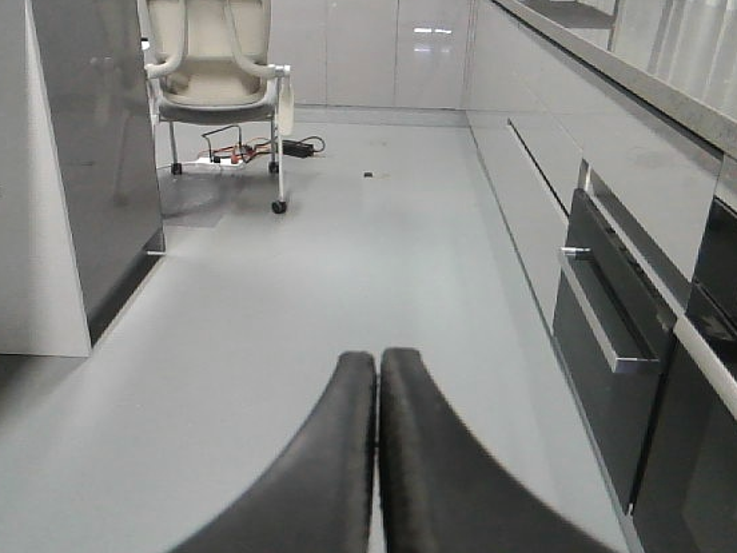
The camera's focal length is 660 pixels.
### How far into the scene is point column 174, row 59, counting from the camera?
~228.0 cm

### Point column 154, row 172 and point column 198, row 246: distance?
~31.3 cm

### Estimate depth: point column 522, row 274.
~216.5 cm

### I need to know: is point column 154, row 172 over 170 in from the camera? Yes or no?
no

